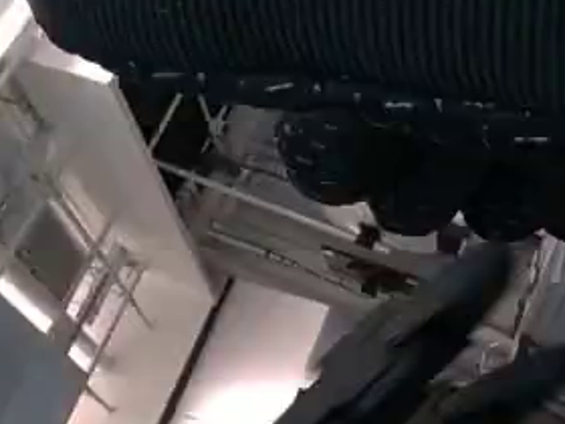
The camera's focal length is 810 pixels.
Estimate the distance from the camera to the spot at pixel (455, 83). Answer in a sentence. -> I'd say 8.1 cm.
Estimate the distance from the camera to the spot at pixel (420, 370). Answer in a sentence. -> I'd say 19.9 cm.
Estimate the distance from the camera to the spot at pixel (331, 27). Answer in a sentence. -> I'd say 8.6 cm.
Estimate the distance from the camera to the spot at pixel (557, 69). Answer in a sentence. -> I'd say 7.6 cm.
Estimate the distance from the camera to the spot at pixel (455, 57). Answer in a sentence. -> I'd say 8.0 cm.
Estimate the distance from the camera to the spot at pixel (547, 13). Answer in a sentence. -> I'd say 7.6 cm.
